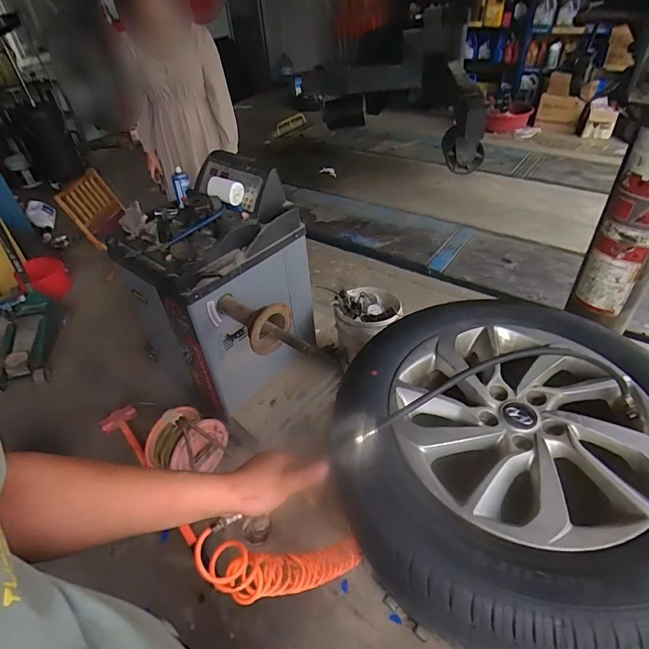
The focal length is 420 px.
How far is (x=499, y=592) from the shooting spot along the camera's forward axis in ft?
1.785

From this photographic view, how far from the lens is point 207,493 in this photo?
51.6 cm

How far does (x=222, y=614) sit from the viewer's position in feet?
4.313

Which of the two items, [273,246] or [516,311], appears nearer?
[516,311]

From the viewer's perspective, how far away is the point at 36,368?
2101 mm

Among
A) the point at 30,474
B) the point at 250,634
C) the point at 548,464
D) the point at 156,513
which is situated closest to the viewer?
the point at 30,474

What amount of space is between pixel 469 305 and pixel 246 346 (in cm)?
94.5

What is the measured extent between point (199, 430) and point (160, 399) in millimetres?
529

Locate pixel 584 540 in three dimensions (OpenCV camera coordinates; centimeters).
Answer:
(36.5, 30.3, 59.3)

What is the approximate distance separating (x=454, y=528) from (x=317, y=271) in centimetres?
214.8

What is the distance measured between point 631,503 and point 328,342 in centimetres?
170.6

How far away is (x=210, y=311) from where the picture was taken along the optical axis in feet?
4.652

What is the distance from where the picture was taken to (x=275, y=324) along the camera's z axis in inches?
53.90

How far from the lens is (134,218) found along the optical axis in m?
1.502

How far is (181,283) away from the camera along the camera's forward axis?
130.7 cm

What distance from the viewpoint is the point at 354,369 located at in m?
0.831

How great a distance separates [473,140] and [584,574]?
2.687 feet

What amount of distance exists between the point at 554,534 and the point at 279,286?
49.15 inches

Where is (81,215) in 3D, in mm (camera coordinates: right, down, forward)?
(-1366, -611, 2377)

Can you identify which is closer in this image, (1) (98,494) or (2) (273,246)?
(1) (98,494)

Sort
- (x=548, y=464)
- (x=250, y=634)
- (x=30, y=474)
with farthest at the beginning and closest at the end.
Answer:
(x=250, y=634) → (x=548, y=464) → (x=30, y=474)

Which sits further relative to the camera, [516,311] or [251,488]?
[516,311]

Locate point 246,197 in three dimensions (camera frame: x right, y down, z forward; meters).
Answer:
(-0.279, -0.456, 1.511)
